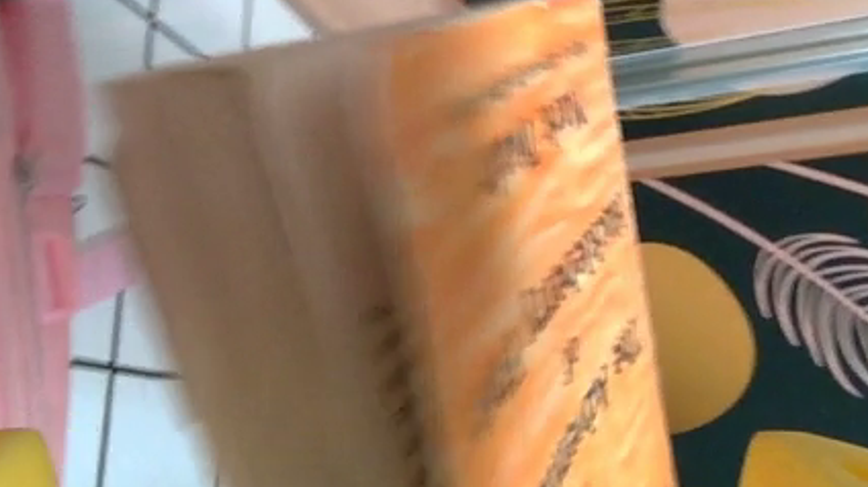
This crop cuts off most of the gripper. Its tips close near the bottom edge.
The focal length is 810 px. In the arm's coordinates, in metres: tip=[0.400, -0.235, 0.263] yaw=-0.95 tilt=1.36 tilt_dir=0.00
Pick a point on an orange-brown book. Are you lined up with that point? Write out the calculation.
Orange-brown book: at (383, 230)
Spot straight below the gripper: (399, 469)
Error right in the image ≈ -0.021 m
Error up in the image ≈ 0.020 m
Image right, in the arm's axes = (cos(yaw), sin(yaw)) = (cos(-0.95), sin(-0.95)) = (0.582, -0.813)
Image up, in the arm's axes = (-sin(yaw), cos(yaw)) = (0.813, 0.582)
Move = error right × image right + error up × image up = -0.021 × (0.582, -0.813) + 0.020 × (0.813, 0.582) = (0.004, 0.029) m
New position = tip + move = (0.400, -0.235) + (0.004, 0.029) = (0.404, -0.206) m
Distance to move = √(0.004² + 0.029²) = 0.029 m
Lined up (within 0.02 m)? 0.029 ≥ 0.02, so no
